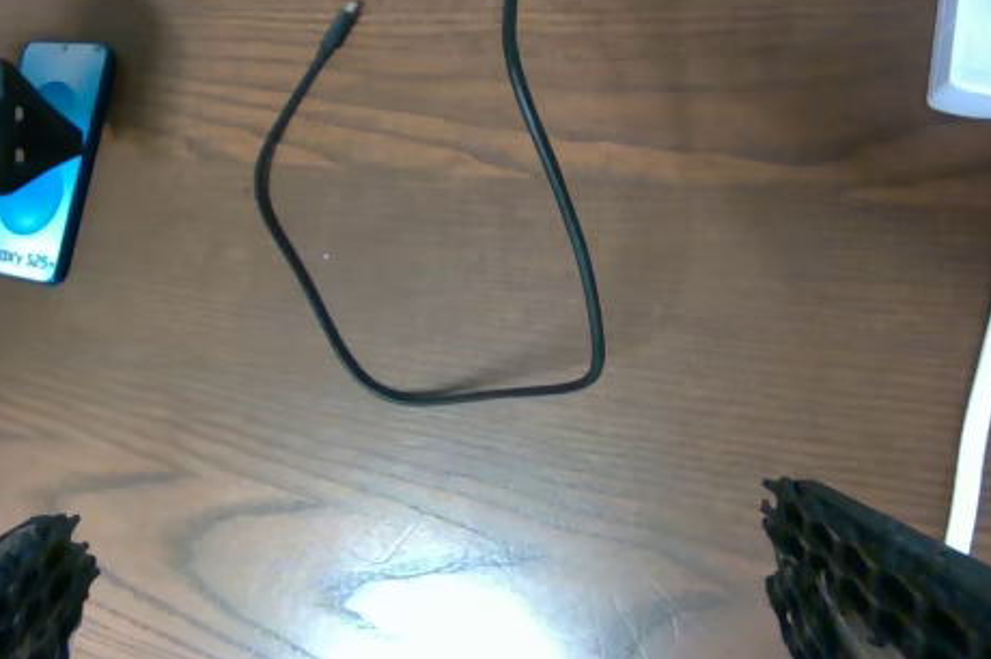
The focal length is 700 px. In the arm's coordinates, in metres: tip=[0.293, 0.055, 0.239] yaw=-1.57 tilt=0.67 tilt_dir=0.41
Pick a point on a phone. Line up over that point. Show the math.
Phone: at (29, 229)
Where the gripper would land: (566, 470)
Error right in the picture ≈ -0.321 m
Error up in the picture ≈ 0.140 m
Picture right, in the arm's axes = (cos(yaw), sin(yaw)) = (cos(-1.57), sin(-1.57)) = (0.001, -1.000)
Picture up, in the arm's axes = (-sin(yaw), cos(yaw)) = (1.000, 0.001)
Move = error right × picture right + error up × picture up = -0.321 × (0.001, -1.000) + 0.140 × (1.000, 0.001) = (0.140, 0.321) m
Goal = tip + move = (0.293, 0.055) + (0.140, 0.321) = (0.433, 0.376) m
Length of the move = √(0.140² + 0.321²) = 0.350 m
Lined up before moving (within 0.02 m)? 0.350 ≥ 0.02, so no
